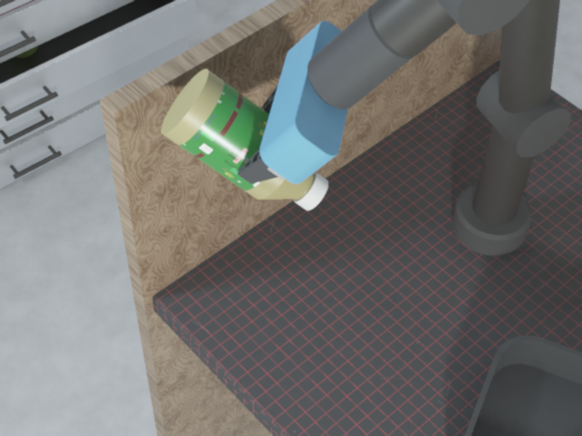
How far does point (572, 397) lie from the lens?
994 millimetres

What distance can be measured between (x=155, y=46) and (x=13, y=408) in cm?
79.0

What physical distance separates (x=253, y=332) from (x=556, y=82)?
64.65 inches

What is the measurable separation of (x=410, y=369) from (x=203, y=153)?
0.349 m

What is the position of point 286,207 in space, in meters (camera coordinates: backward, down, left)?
(-1.134, -0.012, 0.005)

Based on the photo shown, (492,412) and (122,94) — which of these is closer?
(122,94)

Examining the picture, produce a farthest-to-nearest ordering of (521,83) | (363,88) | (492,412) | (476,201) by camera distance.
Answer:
(476,201) > (492,412) > (521,83) > (363,88)

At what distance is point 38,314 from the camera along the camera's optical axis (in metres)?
2.025

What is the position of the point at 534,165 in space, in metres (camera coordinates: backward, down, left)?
(-1.181, -0.060, -0.279)

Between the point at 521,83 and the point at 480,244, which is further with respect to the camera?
the point at 480,244

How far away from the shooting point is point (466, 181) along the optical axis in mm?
1164

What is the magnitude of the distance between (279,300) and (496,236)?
9.27 inches

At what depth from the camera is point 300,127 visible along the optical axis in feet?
2.347

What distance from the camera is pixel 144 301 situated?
1052 millimetres

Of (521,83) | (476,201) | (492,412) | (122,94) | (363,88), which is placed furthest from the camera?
(476,201)

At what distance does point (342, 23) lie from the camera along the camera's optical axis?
986mm

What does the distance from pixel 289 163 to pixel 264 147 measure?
2.2cm

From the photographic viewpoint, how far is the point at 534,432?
97.0 centimetres

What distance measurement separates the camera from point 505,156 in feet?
3.282

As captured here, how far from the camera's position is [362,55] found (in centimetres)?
71.2

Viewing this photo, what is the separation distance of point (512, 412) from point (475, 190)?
0.825 ft

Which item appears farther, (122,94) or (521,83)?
(521,83)

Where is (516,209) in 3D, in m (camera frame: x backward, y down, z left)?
(-1.074, -0.009, -0.235)
